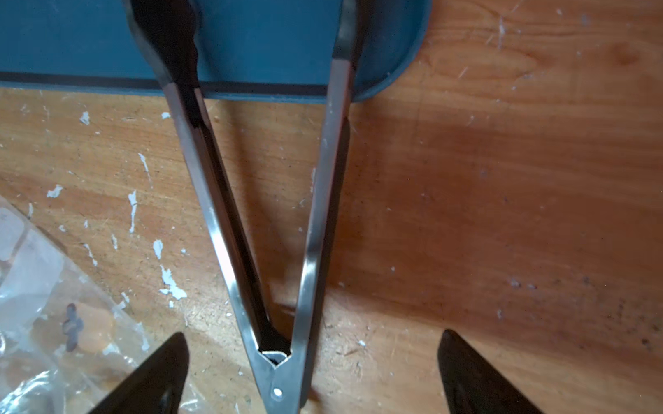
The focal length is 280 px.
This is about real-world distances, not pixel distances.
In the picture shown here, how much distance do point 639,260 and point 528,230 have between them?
0.042m

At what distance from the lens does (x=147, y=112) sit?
0.141m

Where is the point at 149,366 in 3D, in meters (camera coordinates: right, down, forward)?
(-0.051, 0.041, 0.077)

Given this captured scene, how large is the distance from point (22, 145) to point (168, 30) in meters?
0.131

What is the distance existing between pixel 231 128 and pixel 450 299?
0.129m

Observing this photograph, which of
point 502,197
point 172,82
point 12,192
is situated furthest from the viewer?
point 12,192

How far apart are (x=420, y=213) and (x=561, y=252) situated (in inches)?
2.34

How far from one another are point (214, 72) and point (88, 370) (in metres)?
0.173

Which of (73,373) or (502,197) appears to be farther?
(73,373)

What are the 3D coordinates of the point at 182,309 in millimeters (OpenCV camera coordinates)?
(-81, 51, 147)

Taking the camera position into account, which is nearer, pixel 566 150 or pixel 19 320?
pixel 566 150

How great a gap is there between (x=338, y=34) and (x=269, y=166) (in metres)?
0.066

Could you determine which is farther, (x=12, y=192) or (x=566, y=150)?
(x=12, y=192)

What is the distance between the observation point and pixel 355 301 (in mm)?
136

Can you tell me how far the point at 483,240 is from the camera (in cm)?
12.8

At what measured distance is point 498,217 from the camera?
0.126 metres

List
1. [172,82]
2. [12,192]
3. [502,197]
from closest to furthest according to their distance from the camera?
[172,82] < [502,197] < [12,192]

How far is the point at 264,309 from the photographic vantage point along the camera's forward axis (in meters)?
0.132

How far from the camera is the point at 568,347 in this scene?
129 mm

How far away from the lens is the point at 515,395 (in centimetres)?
7.4

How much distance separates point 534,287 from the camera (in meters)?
0.128

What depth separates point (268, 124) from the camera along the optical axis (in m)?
0.134

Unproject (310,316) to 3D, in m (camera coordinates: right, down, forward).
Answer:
(-0.009, 0.041, 0.115)
